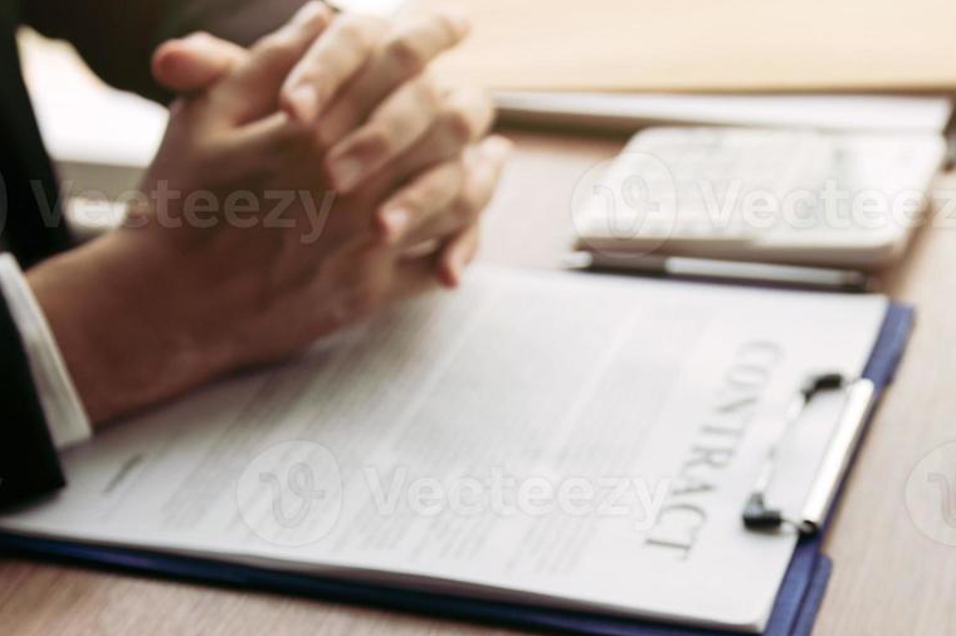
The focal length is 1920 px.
[request] What's the range from the camera to the surface at (747, 488)? Roughly is fine. Don't use digits.
[reply] Six hundred six millimetres.
[request] depth from camera for the white paper @ (497, 444)
Roughly is fine. Don't use digits.
[reply] Six hundred thirty-six millimetres.
[request] I want to know how far the blue clipboard @ (521, 614) is from the white paper @ (497, 444). Roughly is fine. Don't use digits.
[reply] Eighty-four millimetres.
[request] Which is the closer of the two, the blue clipboard @ (521, 614) or the surface at (540, 37)?
[reply] The blue clipboard @ (521, 614).
[request] Along the viewing direction, how far away is the shirt cuff @ (44, 357)? Roughly is fine. Don't use digits.
[reply] Six hundred forty-one millimetres.
[request] Guess how far the surface at (133, 464) is from the lens. Roughly is fine. Don't use digits.
[reply] Six hundred forty-one millimetres.
